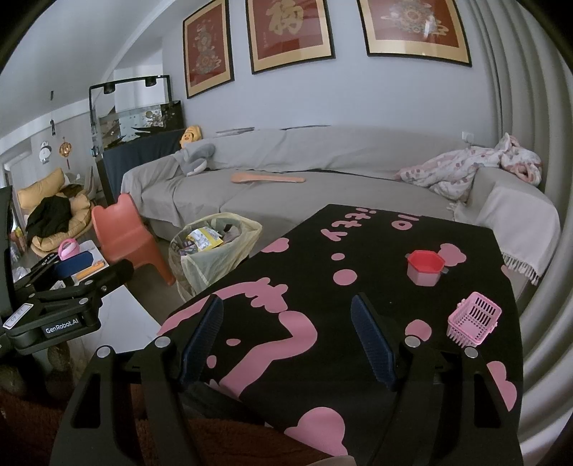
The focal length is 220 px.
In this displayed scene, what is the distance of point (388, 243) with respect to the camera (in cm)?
45.1

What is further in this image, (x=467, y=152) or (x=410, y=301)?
(x=467, y=152)

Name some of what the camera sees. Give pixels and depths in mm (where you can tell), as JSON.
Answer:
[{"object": "bin", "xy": [211, 255], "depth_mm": 469}, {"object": "pink basket", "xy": [475, 319]}, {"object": "red cup", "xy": [426, 267], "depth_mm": 308}, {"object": "orange chair", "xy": [125, 237], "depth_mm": 1080}, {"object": "cloth", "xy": [322, 287], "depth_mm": 359}]

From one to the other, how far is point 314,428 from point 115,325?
20.37 inches

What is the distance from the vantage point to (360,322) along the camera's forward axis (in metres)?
0.101

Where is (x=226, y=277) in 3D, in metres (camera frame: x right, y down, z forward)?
(-0.120, 0.073, 0.425)

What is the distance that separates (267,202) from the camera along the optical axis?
925 millimetres

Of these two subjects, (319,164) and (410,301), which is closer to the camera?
(410,301)

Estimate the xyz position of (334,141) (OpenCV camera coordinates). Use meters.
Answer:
(0.279, -0.584, 1.185)

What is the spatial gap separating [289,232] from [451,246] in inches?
15.76

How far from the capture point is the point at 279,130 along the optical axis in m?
1.350

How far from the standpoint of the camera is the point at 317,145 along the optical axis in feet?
4.083

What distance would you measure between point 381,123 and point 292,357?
1412mm

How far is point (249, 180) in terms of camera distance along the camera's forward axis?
1.201 m

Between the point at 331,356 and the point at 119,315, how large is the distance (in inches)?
20.92

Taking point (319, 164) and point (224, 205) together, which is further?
point (319, 164)

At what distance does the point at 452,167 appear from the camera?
2.363 feet

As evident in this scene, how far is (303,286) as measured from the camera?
371mm
